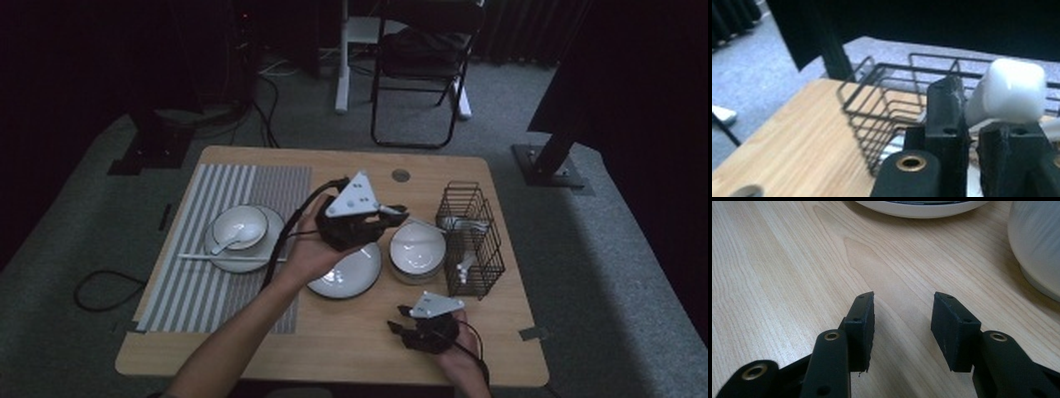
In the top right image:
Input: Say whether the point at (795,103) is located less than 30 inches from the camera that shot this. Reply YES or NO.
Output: YES.
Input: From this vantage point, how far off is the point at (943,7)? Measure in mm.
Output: 1362 millimetres.
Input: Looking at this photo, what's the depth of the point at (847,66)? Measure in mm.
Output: 1699 millimetres.
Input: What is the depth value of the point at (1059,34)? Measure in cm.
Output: 117.9 centimetres.
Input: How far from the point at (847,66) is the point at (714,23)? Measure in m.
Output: 1.085 metres.
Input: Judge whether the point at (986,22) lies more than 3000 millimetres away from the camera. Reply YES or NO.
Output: NO.
